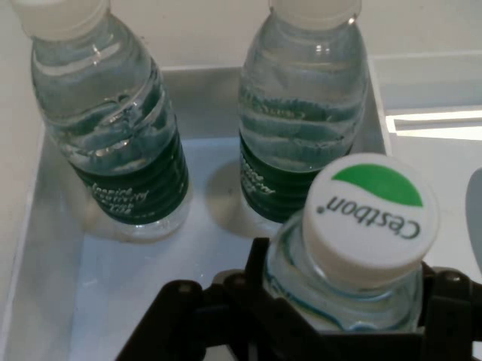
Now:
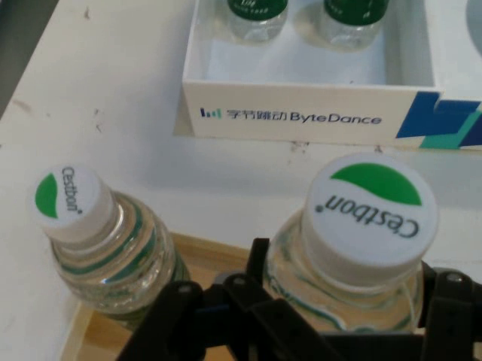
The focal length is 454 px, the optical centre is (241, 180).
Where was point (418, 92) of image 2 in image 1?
out of view
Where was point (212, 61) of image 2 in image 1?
[82, 279]
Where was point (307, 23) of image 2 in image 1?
[226, 196]
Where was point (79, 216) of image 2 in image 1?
out of view
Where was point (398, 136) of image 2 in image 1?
out of view
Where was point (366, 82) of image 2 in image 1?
hidden
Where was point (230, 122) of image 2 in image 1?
out of view
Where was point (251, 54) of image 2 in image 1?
[144, 260]
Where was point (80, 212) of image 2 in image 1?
out of view
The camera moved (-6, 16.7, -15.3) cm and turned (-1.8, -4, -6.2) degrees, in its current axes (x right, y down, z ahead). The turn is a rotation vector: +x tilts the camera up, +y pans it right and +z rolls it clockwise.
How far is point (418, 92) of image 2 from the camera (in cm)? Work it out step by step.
Match in image 1: out of view, so can't triangulate
Depth ~ 34.4 cm
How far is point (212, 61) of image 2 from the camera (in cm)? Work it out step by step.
Match in image 1: (82, 279)
Lens distortion: small
With the camera's turn undone = (82, 279) rotated by (1.8, 4, 6.2) degrees = (109, 247)
Disparity in y = 247 - 61 = 186 px
Pixels from centre = 247 - 180 = 67 px
Depth = (focal length * move down - pixels from centre * move ahead) / disparity = (454 * 16.7 - 67 * (-15.3)) / 186 = (7581.8 - (-1025.1)) / 186 = 8606.9 / 186 = 46.3 cm
